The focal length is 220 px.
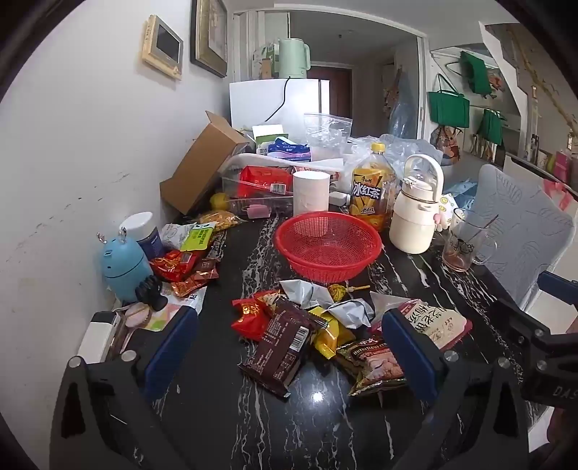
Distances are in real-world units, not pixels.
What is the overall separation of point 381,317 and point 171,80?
2.557 ft

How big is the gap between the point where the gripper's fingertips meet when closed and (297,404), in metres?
0.15

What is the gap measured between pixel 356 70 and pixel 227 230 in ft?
12.68

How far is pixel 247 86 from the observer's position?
870 millimetres

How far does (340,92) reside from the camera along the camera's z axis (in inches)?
121.06

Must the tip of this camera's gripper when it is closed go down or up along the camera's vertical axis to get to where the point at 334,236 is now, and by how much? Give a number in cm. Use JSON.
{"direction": "up", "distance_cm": 5.1}

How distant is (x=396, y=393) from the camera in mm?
187

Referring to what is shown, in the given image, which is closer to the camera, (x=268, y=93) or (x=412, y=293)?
(x=412, y=293)

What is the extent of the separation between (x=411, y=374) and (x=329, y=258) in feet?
1.10

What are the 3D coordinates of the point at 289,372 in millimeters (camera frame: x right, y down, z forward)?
(2, 133, 205)

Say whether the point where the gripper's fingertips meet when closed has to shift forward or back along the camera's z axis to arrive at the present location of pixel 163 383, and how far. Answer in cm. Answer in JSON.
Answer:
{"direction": "back", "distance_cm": 6.5}

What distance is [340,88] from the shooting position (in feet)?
9.92

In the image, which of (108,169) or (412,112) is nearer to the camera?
(108,169)

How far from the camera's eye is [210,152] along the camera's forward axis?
462mm

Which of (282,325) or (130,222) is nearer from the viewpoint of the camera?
(282,325)

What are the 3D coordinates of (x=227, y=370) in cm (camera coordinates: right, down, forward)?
(-7.2, 14.8, 22.6)

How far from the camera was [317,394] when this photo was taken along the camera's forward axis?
0.20 meters

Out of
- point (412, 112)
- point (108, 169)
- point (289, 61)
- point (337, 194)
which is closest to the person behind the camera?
point (108, 169)

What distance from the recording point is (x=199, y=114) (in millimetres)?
721

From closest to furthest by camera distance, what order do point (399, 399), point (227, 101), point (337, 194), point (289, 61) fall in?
point (399, 399)
point (337, 194)
point (289, 61)
point (227, 101)

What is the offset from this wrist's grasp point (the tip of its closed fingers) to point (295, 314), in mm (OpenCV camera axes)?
(9, 42, 106)

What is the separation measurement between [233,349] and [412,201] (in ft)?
1.24

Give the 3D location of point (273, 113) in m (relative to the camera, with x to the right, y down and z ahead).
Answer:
(-0.069, -0.641, 0.948)

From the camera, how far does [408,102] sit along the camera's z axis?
1633 millimetres

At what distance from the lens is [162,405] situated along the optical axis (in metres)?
0.17

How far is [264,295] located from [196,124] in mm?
745

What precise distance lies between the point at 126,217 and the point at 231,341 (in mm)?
324
